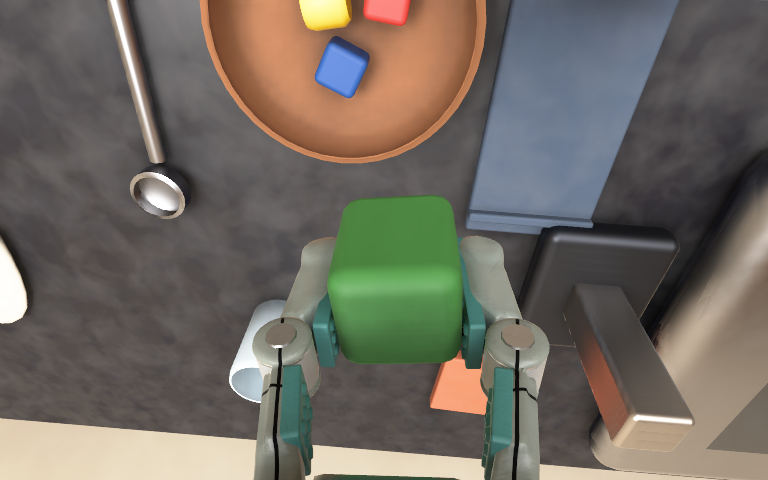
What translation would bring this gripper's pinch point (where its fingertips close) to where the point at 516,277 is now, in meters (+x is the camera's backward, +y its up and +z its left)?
(-0.371, -0.030, -0.143)

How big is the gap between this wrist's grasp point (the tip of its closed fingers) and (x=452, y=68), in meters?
0.285

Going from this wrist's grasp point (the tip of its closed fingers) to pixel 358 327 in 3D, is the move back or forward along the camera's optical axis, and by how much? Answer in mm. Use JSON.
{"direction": "back", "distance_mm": 24}

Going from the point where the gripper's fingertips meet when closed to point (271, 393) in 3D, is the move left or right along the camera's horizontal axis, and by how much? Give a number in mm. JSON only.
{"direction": "left", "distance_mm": 26}

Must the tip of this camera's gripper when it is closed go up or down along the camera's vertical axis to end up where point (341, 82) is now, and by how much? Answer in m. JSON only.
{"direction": "up", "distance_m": 0.134}

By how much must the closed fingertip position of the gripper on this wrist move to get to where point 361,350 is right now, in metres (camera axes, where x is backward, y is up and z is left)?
(0.020, -0.013, 0.010)

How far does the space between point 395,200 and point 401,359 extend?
39 millimetres

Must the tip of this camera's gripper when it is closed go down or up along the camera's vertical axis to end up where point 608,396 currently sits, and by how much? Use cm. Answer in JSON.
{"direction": "down", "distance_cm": 11.7}

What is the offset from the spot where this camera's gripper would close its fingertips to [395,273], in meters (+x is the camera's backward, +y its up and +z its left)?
(0.030, 0.005, 0.002)

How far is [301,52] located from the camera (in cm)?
35.9

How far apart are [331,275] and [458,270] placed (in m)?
0.026

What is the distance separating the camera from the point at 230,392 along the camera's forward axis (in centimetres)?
64.9

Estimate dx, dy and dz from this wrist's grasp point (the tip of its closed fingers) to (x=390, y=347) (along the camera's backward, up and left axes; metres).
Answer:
(0.021, -0.012, 0.003)

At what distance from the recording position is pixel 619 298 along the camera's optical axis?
430 mm

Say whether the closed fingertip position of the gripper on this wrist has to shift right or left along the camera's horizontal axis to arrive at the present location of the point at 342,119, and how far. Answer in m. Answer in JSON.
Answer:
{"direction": "left", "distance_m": 0.041}

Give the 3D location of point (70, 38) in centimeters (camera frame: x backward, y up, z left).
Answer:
(-36.6, 16.8, 26.1)

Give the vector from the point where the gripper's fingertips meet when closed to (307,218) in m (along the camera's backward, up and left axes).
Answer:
(-0.340, 0.034, 0.085)

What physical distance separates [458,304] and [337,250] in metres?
0.029

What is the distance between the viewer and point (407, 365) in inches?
23.26

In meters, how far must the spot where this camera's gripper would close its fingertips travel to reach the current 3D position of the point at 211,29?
0.291
